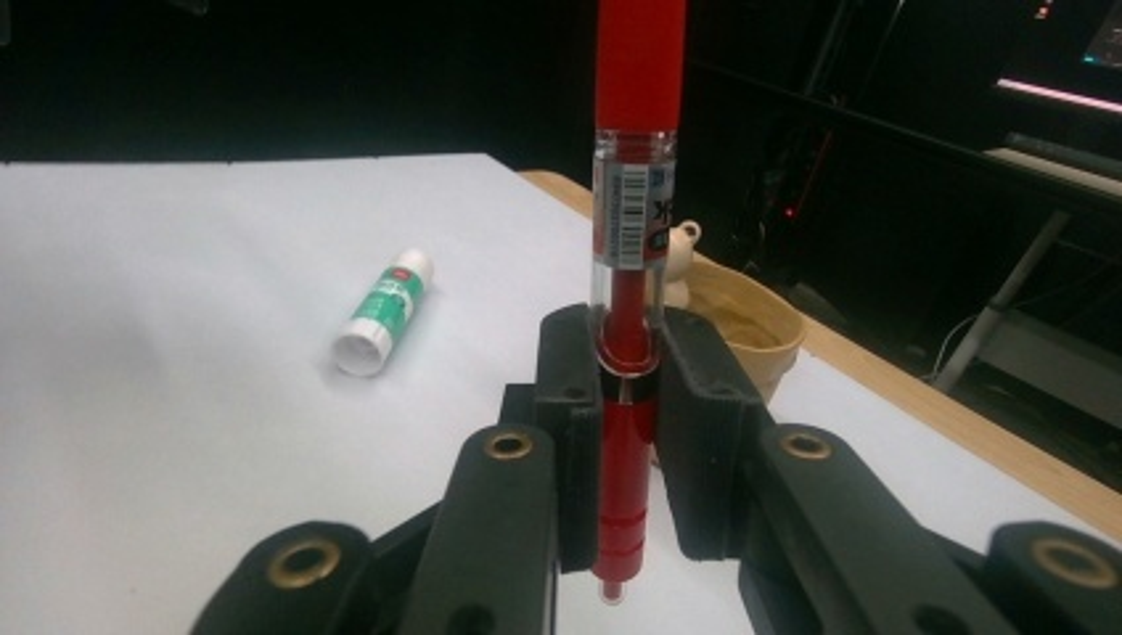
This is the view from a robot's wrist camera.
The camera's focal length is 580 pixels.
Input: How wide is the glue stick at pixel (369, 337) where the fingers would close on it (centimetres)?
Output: 2 cm.
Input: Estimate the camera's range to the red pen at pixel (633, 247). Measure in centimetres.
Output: 7 cm.
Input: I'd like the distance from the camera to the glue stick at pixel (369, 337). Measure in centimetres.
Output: 27 cm.
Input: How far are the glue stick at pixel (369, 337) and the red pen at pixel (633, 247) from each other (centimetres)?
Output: 22 cm.
